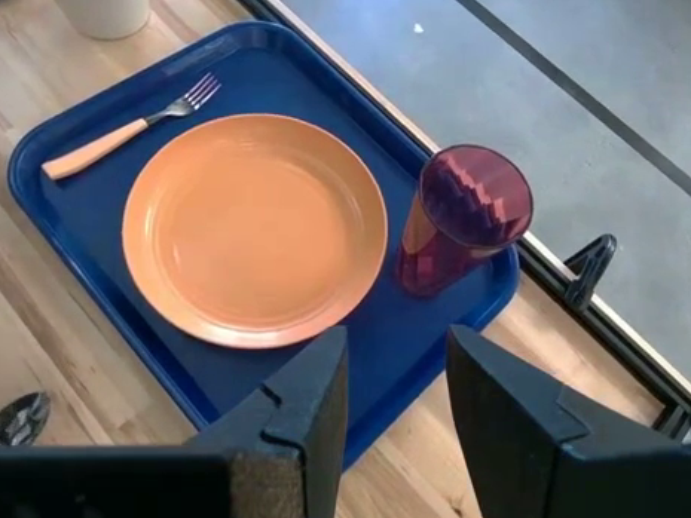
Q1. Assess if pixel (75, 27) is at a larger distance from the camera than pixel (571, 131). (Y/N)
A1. N

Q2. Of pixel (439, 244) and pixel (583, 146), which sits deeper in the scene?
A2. pixel (583, 146)

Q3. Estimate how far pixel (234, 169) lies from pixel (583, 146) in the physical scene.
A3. roughly 165.8 cm

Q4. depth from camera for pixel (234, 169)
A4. roughly 51.5 cm

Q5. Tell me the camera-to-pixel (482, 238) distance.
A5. roughly 34.9 cm

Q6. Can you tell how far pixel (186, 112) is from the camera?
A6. roughly 54.5 cm

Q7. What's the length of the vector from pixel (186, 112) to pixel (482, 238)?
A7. roughly 37.2 cm

